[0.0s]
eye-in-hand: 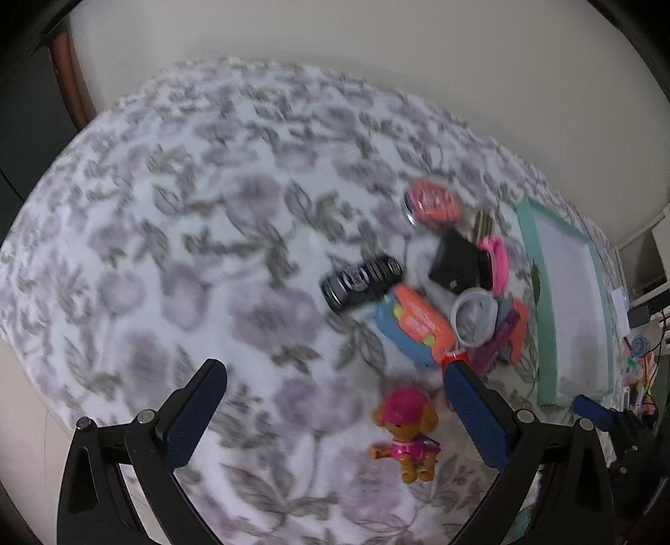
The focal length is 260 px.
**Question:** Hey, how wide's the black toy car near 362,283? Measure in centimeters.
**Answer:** About 2.8 cm.

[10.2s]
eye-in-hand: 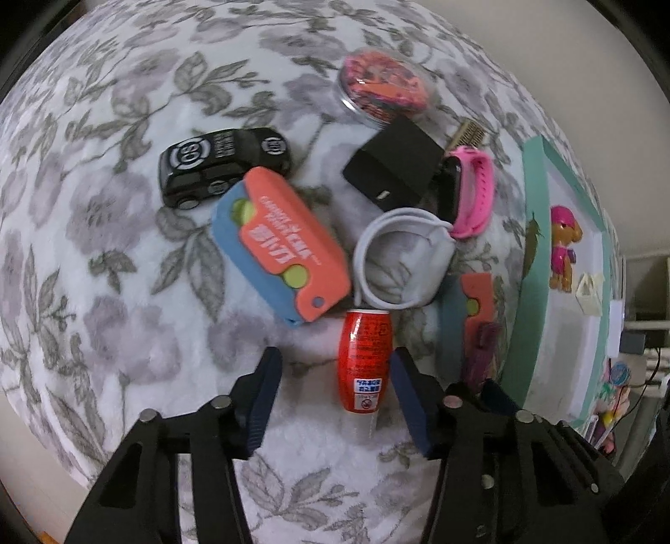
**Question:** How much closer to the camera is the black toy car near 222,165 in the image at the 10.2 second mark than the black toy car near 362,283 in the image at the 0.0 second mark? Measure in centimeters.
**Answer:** 7.2 cm.

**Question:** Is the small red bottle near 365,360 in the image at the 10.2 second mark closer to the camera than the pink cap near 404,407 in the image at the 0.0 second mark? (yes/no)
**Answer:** Yes.

